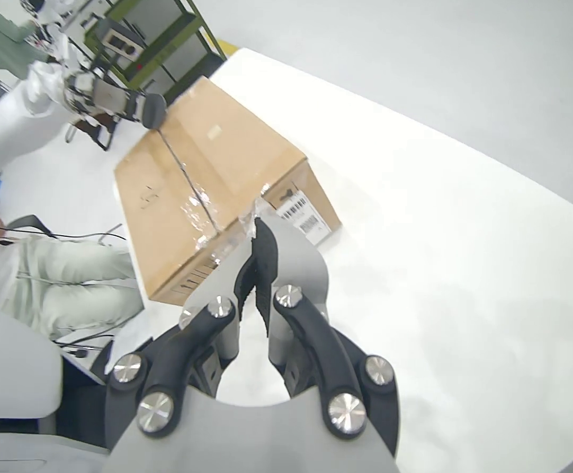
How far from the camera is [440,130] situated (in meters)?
1.027

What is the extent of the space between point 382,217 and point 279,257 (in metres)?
0.310

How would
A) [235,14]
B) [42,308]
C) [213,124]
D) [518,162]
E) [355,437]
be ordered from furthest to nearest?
[235,14] > [518,162] > [42,308] > [213,124] > [355,437]

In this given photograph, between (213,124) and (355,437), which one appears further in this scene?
(213,124)

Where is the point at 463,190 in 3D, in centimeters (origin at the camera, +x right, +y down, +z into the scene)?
(23.0, -6.0, 33.8)

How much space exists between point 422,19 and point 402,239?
153.3 cm

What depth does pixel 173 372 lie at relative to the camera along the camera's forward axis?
62mm

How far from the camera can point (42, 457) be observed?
1.238 ft

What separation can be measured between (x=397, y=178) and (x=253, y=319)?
12.14 inches

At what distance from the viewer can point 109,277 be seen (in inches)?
32.17

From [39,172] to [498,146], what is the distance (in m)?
4.255

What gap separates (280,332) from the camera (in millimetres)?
83

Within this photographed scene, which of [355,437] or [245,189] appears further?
[245,189]

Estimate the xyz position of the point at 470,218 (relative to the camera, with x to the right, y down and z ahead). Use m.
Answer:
(0.228, -0.023, 0.322)

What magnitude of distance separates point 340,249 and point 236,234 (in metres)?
0.171

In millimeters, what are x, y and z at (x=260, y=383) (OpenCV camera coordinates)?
(-39, 212, 356)

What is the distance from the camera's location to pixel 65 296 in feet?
2.486

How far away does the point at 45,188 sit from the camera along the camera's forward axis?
245.3 cm

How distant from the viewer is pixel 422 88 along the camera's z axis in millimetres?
1125

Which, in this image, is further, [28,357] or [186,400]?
[28,357]

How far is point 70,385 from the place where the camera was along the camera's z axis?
1.923 ft

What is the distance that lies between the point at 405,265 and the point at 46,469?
0.756 meters

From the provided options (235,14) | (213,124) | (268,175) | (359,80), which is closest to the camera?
(268,175)
